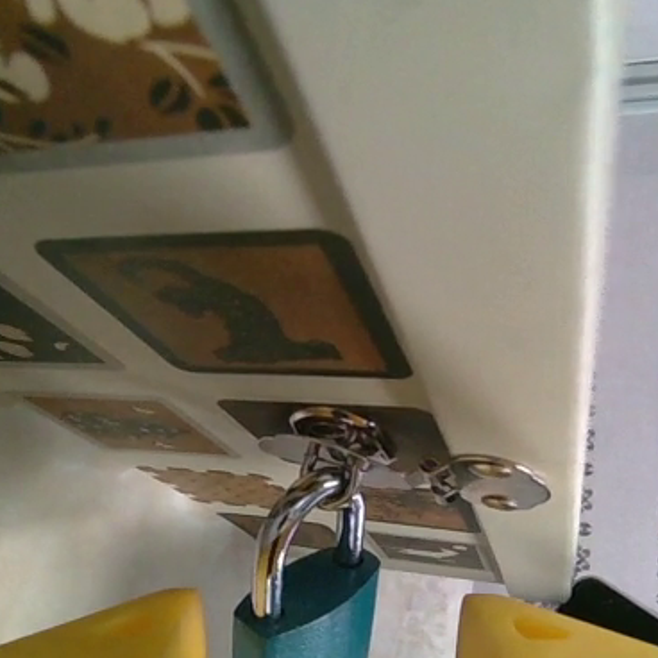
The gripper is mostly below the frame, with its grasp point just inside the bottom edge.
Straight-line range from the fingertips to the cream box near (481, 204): 6.7 centimeters.
